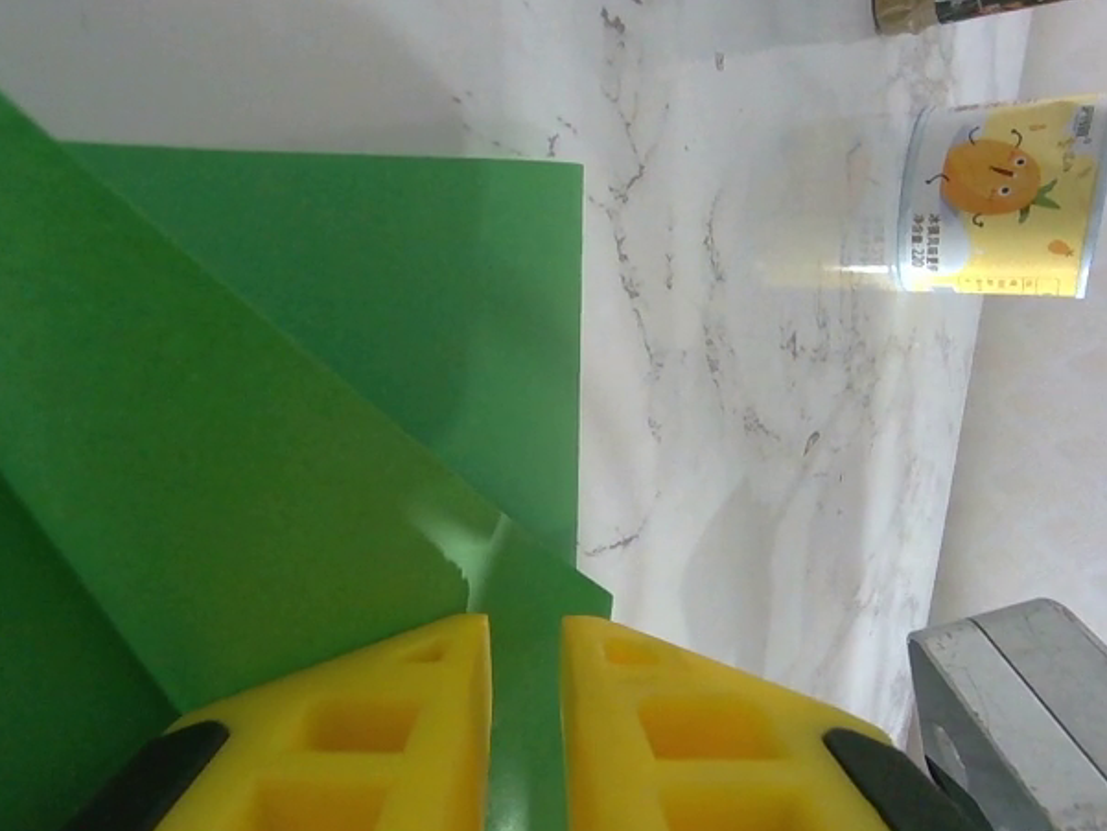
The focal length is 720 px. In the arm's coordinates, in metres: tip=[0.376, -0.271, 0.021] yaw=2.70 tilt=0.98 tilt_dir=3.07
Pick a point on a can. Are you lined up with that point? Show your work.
Can: pixel (1002, 199)
Spot straight below the gripper: (466, 629)
Offset right in the image ≈ 0.248 m
Offset up in the image ≈ 0.077 m
Image right, in the arm's axes = (cos(yaw), sin(yaw)) = (cos(2.70), sin(2.70)) = (-0.904, 0.427)
Image up, in the arm's axes = (-sin(yaw), cos(yaw)) = (-0.427, -0.904)
Move = offset right × image right + offset up × image up = 0.248 × (-0.904, 0.427) + 0.077 × (-0.427, -0.904) = (-0.257, 0.036) m
Target = tip + move = (0.376, -0.271) + (-0.257, 0.036) = (0.119, -0.235) m
Distance to move = √((-0.257)² + 0.036²) = 0.260 m
Lined up (within 0.02 m)? 0.260 ≥ 0.02, so no
